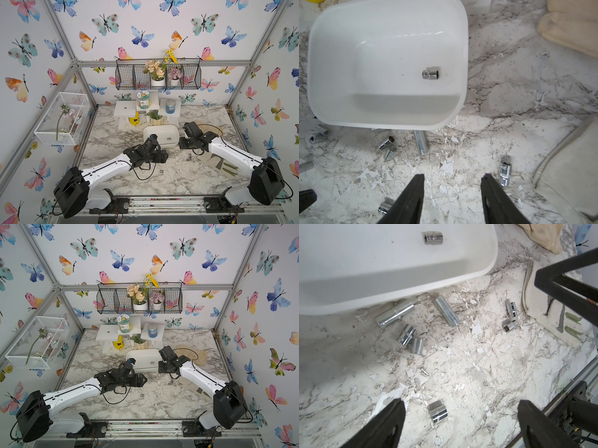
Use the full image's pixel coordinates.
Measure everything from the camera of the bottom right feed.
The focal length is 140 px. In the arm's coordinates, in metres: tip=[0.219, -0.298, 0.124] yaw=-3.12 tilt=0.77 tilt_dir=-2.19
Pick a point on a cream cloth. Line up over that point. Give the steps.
Cream cloth: at (544, 305)
Going straight down, the gripper lands at: (420, 376)
Gap right in the image: about 0.298 m
Gap up in the image: about 0.133 m
Image right, in the arm's axes = (cos(yaw), sin(yaw)) = (cos(-3.12), sin(-3.12)) = (-1.000, -0.022)
Image up, in the arm's axes = (-sin(yaw), cos(yaw)) = (0.022, -1.000)
Move = gap right * image right + gap up * image up = 0.298 * (-1.000, -0.022) + 0.133 * (0.022, -1.000) = (-0.295, -0.140) m
Goal = tip + move = (0.219, -0.298) + (-0.295, -0.140) = (-0.076, -0.438) m
Distance to move = sqrt((-0.295)^2 + (-0.140)^2) = 0.327 m
Lined up already (within 0.02 m)? 0.327 >= 0.02, so no
